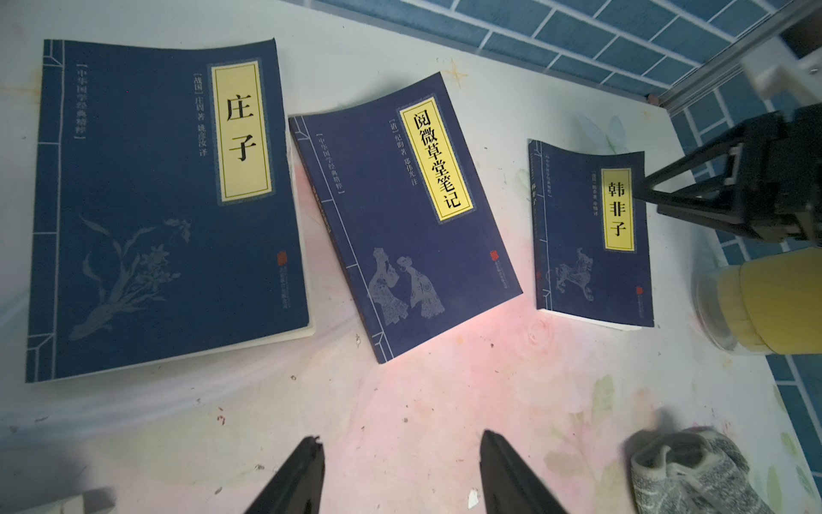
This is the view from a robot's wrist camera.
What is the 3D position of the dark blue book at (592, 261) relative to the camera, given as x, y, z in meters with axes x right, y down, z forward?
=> (0.197, -0.013, 0.297)
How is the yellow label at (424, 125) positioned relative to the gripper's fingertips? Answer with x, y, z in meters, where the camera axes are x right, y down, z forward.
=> (0.018, -0.162, 0.136)
